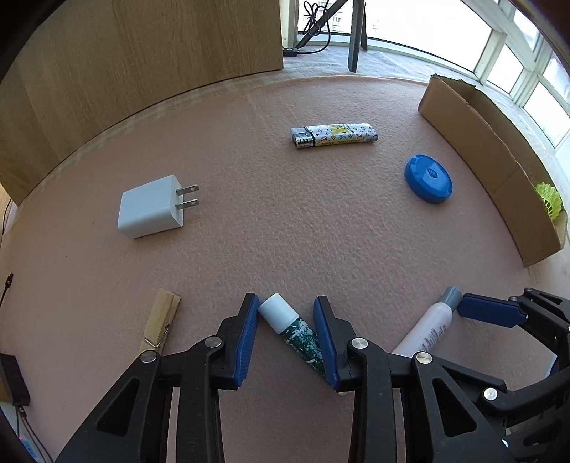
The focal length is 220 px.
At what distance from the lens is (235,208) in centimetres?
15.1

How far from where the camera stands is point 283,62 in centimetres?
26.2

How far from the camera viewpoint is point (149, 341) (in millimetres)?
103

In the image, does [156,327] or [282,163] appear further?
[282,163]

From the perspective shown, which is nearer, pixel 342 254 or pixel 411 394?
pixel 411 394

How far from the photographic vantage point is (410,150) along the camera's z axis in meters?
0.18

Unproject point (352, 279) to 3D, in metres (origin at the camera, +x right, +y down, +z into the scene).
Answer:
(0.042, 0.023, 0.134)

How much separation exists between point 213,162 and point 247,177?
0.119ft

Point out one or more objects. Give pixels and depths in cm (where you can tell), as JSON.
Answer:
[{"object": "box", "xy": [499, 157]}, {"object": "yellow shuttlecock", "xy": [549, 199]}, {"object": "pink mat", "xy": [285, 221], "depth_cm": 14.8}]

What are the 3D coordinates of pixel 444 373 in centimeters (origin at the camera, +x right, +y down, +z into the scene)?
(5.6, 4.6, 5.2)

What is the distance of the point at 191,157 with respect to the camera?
17.2cm

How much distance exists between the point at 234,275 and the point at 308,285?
0.05 metres

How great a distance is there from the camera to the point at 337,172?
0.17m

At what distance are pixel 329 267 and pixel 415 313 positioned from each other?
69 millimetres

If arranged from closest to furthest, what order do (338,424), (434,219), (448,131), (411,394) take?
(411,394) → (338,424) → (434,219) → (448,131)

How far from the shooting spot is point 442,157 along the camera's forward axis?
18.6 cm

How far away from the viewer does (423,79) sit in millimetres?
293

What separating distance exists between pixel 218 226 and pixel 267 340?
8.2 centimetres
